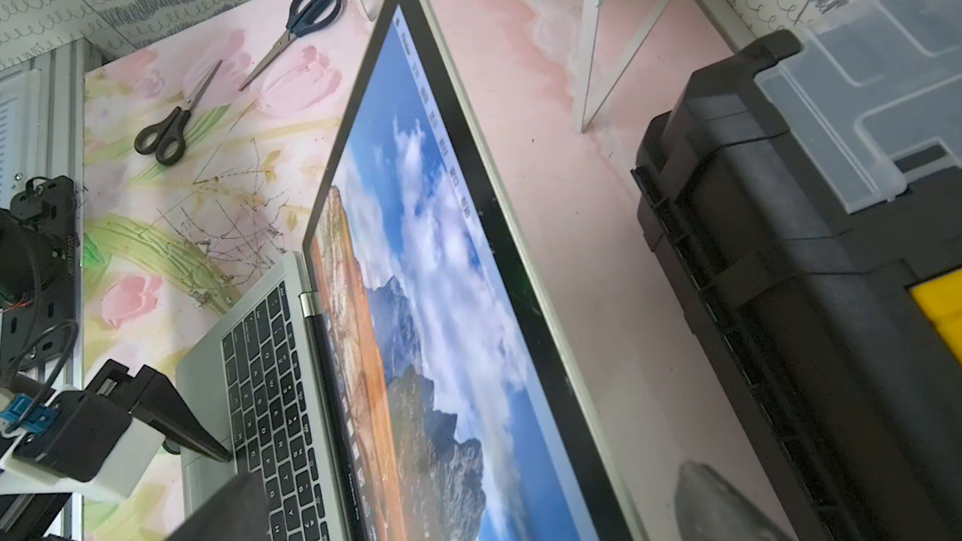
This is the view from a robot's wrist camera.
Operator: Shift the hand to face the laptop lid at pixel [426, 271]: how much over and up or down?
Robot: Left by 0.016 m, then up by 0.003 m.
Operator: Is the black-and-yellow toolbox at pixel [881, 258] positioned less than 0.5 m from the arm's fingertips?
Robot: Yes.
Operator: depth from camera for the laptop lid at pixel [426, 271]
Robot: 0.164 m.
